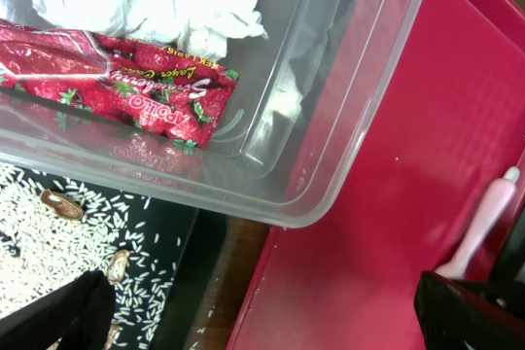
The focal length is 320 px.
The red-printed wrapper located at [100, 82]: how far above or below the gripper axis, as the wrist camera sees it?
[A] 4.3 centimeters down
[B] 4.3 centimeters up
B
Is the red-printed wrapper located at [100, 82] to your left, gripper-wise?
[A] Yes
[B] No
A
What's the distance from my viewpoint to the red-printed wrapper located at [100, 82]?
[A] 17.0 centimeters
[B] 9.0 centimeters
A
